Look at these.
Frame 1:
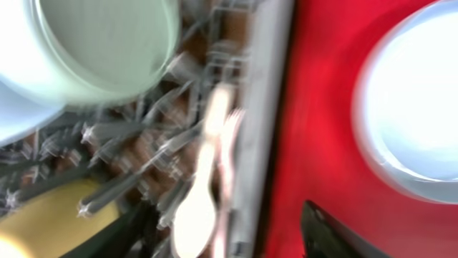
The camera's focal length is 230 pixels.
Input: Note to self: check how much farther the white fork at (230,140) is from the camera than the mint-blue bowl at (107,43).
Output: about 79 mm
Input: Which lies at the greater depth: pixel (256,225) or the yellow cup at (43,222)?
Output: pixel (256,225)
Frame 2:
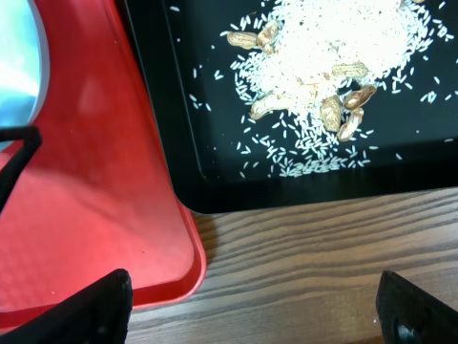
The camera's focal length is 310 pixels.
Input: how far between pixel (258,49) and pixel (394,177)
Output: about 139 mm
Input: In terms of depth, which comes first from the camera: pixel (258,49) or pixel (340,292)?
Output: pixel (258,49)
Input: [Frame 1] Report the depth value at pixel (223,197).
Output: about 217 mm
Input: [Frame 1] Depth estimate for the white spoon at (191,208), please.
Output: about 198 mm
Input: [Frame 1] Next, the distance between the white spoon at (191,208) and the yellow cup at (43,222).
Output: about 103 mm
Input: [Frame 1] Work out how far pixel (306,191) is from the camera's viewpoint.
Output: about 238 mm
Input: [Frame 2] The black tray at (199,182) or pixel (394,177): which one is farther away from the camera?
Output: the black tray at (199,182)
